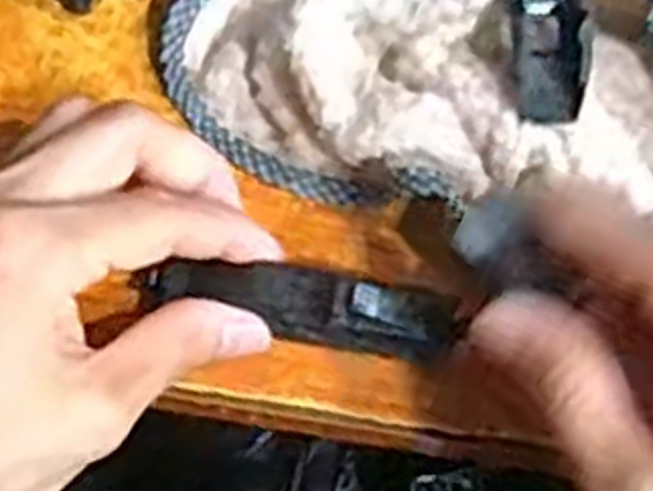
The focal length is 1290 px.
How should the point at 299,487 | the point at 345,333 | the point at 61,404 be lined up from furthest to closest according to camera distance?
1. the point at 299,487
2. the point at 345,333
3. the point at 61,404

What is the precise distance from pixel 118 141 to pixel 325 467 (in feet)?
1.287

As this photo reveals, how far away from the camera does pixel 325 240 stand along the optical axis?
1.139 feet

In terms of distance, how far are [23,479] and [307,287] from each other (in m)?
0.087

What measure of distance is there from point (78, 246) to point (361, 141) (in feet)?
0.263

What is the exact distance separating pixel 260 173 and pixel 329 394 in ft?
0.207

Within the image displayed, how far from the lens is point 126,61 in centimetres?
35.9

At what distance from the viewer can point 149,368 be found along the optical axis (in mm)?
301

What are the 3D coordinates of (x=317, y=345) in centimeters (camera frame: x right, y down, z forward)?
(-0.2, 2.6, 33.1)

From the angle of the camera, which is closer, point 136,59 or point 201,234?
point 201,234

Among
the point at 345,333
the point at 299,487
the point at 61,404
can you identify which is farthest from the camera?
the point at 299,487

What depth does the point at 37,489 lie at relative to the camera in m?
0.288

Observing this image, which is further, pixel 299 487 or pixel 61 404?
pixel 299 487

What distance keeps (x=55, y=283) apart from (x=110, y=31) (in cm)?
10.5

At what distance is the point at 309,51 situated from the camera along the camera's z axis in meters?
0.331

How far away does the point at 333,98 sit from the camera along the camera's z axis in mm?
331

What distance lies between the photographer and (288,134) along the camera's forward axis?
345 mm

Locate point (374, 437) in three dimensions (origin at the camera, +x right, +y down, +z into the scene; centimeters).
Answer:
(1.2, 5.0, 33.7)

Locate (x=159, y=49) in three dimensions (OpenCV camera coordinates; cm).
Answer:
(-4.6, -5.3, 35.1)

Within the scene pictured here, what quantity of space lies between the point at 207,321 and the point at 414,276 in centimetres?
6.1

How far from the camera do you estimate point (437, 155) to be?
33.0cm

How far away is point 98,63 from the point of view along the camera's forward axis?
359 millimetres

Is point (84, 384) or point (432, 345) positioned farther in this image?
point (432, 345)
